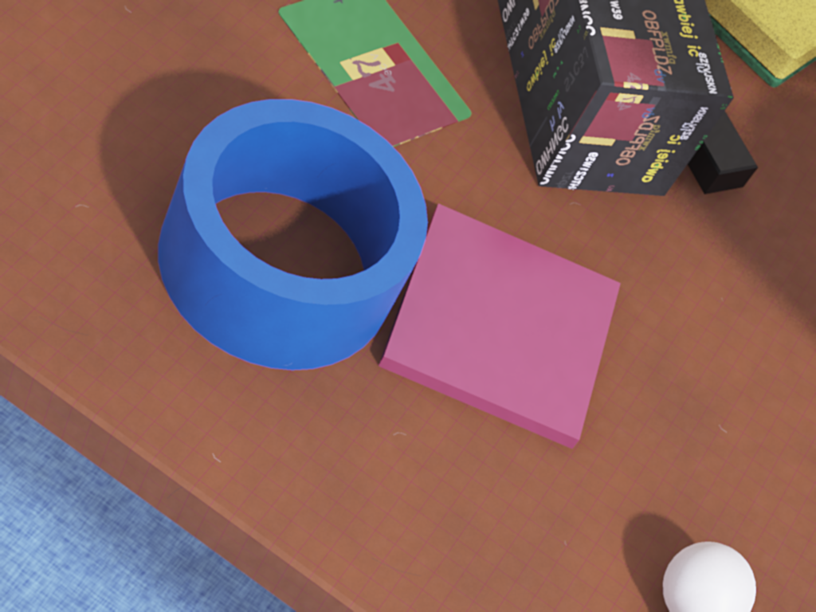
By my estimate, the card located at column 376, row 67 is 85 cm from the camera.
In camera coordinates, the spot at column 347, row 448 has a depth of 73 cm.
Of the two, the tile located at column 502, row 327 and the spot at column 37, row 440, the one nearest the camera is the tile located at column 502, row 327.
The nearer to the camera, of the spot at column 815, row 185 and the spot at column 573, row 531, is the spot at column 573, row 531.
